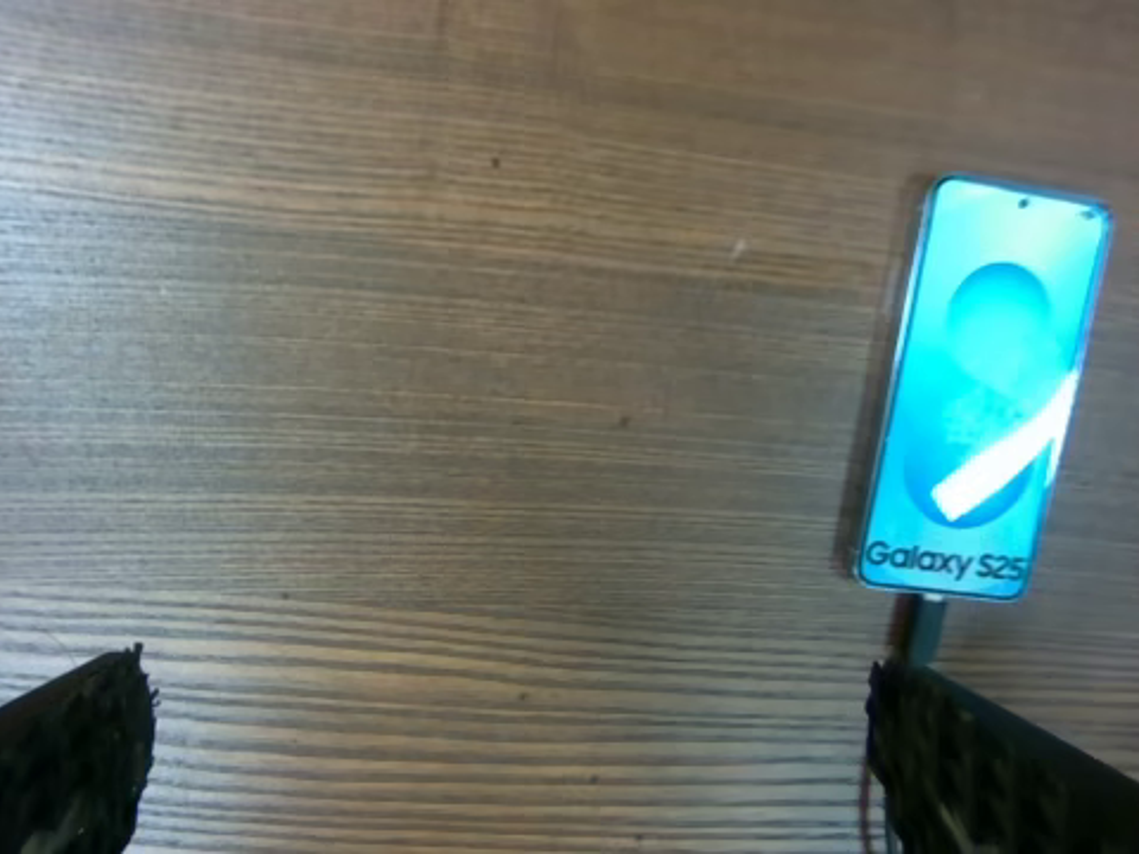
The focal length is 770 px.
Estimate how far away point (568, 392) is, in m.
0.257
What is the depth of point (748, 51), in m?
0.251
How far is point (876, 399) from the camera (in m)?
0.274
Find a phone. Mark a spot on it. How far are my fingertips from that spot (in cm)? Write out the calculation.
Where the fingertips would meet: pixel (518, 701), depth ≈ 9.5 cm
Phone: pixel (1012, 250), depth ≈ 26.5 cm
Forward = object depth - fingertip depth = 26.5 - 9.5 = 17.0 cm
Right of the fingertips ≈ 17.0 cm
Down from the fingertips ≈ -9.6 cm
Distance = sqrt(forward^2 + right^2 + down^2) = sqrt(17.0^2 + 17.0^2 + (-9.6)^2) = 25.9 cm
